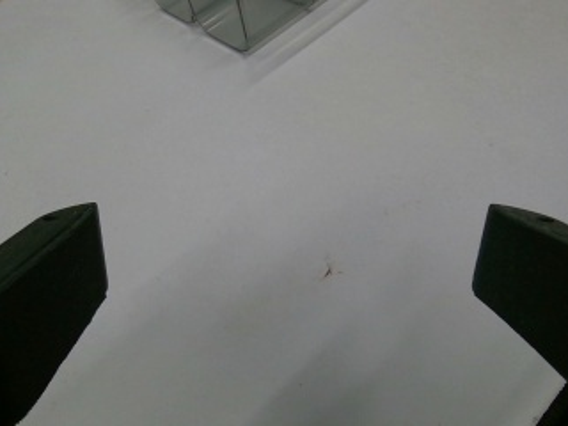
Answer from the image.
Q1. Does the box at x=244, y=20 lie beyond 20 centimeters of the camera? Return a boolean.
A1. true

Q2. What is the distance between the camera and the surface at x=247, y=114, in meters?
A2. 0.23 meters

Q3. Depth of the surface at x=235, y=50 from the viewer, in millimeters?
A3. 260 millimeters

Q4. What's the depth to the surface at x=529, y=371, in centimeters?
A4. 14 centimeters

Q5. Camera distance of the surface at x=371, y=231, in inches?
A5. 7 inches

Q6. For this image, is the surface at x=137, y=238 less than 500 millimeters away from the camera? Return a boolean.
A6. true

